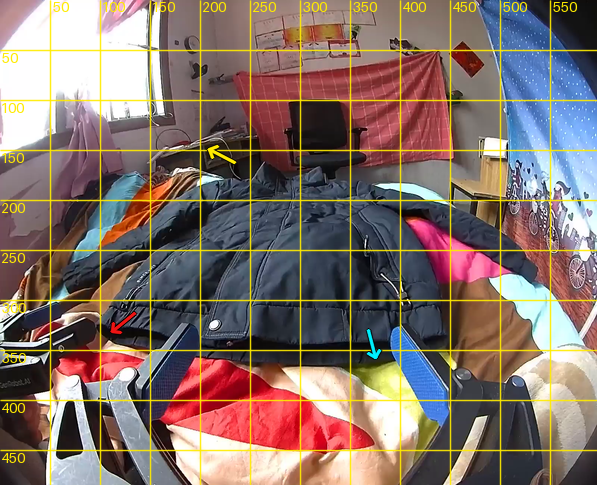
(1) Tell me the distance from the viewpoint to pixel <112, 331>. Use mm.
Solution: 233
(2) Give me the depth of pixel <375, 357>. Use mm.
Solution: 207
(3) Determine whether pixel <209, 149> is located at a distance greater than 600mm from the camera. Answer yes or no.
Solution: Yes
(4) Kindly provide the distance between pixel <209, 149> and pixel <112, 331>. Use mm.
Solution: 1123
